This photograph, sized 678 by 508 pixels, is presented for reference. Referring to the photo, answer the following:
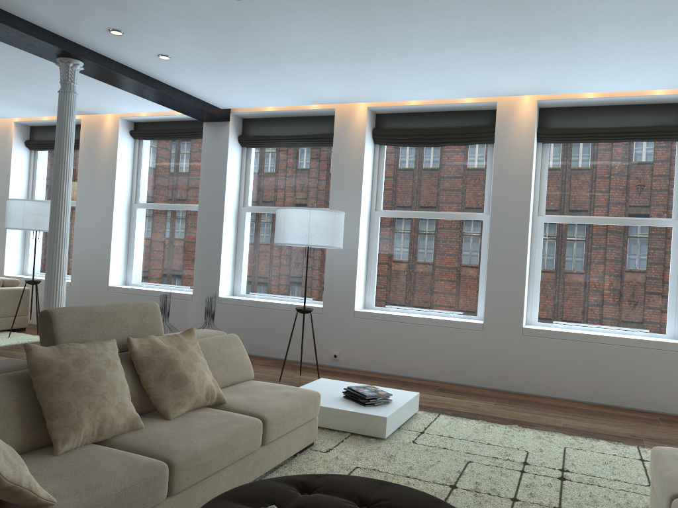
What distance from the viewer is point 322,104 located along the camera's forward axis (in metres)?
6.67

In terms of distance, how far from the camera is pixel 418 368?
21.0ft

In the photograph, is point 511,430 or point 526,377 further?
point 526,377

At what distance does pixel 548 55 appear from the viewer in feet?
15.5

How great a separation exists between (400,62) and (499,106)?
60.9 inches

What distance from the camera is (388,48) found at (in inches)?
188

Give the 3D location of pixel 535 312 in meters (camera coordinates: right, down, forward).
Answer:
(2.09, 0.62, 6.26)

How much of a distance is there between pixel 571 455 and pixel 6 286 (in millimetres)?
7224

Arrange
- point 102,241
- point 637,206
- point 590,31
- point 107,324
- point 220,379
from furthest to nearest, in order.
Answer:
1. point 102,241
2. point 637,206
3. point 590,31
4. point 220,379
5. point 107,324

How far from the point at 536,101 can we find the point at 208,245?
421 cm

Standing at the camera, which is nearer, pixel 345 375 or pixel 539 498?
pixel 539 498

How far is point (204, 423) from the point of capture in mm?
2980

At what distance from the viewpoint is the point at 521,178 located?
6.03m

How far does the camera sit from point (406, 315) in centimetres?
652

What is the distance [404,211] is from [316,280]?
1.39 m

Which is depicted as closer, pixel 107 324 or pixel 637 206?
pixel 107 324

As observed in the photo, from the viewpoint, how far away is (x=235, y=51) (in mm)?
5080

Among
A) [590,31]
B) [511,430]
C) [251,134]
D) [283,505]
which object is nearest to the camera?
[283,505]

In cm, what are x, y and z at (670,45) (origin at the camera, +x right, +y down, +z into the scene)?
(246, -155, 436)

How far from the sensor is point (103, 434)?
2.61m

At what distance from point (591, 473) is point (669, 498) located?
125 centimetres

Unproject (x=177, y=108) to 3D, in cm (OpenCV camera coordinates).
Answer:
(-189, -171, 687)

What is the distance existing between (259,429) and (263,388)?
668mm
